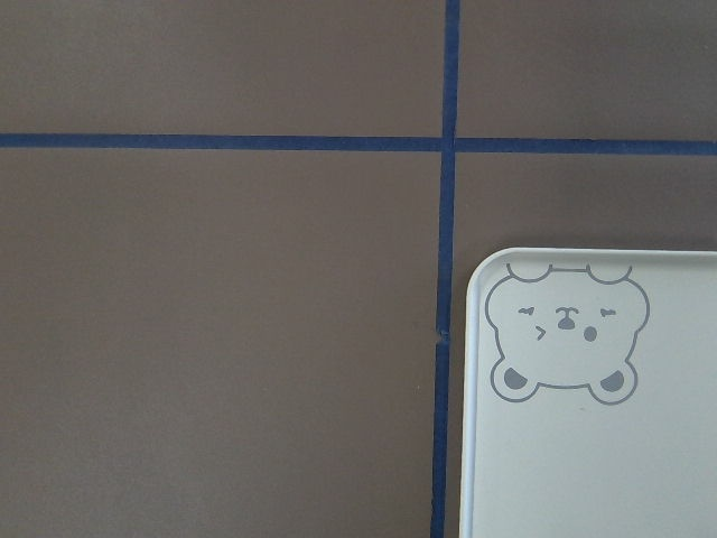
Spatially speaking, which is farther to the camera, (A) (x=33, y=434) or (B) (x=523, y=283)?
(A) (x=33, y=434)

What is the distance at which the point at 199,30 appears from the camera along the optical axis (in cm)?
36.6

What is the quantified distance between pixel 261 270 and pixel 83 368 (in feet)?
0.50

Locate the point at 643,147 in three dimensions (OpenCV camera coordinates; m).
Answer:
(0.196, -0.086, 0.359)

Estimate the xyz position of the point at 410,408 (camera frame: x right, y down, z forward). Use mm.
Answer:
(37, 99, 376)

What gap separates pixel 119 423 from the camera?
1.268ft

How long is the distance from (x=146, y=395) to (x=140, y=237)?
116mm

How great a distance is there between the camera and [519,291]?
366mm

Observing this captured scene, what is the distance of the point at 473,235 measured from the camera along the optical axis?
1.205 feet

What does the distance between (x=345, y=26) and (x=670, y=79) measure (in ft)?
0.74

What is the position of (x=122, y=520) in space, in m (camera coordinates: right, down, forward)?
(-0.178, 0.187, 0.391)

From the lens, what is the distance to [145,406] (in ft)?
1.26

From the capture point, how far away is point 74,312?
0.38 m

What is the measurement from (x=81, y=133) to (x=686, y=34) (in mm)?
428

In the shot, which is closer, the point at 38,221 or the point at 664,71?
the point at 664,71

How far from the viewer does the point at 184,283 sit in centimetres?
37.8

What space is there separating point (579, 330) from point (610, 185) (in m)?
0.10

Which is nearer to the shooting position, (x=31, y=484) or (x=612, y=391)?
(x=612, y=391)

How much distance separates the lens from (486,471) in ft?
1.23

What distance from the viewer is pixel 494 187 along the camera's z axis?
0.36 metres

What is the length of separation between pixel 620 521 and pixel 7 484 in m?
0.46
